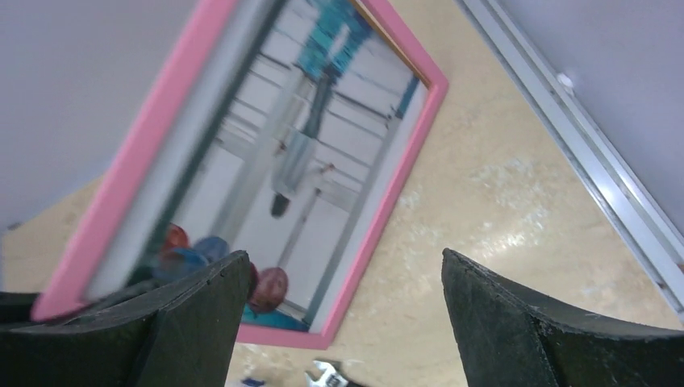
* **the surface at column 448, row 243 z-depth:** 487mm
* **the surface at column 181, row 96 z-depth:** 305mm
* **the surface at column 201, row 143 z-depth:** 331mm
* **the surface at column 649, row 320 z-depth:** 398mm
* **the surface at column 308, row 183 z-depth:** 427mm
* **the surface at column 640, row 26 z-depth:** 341mm
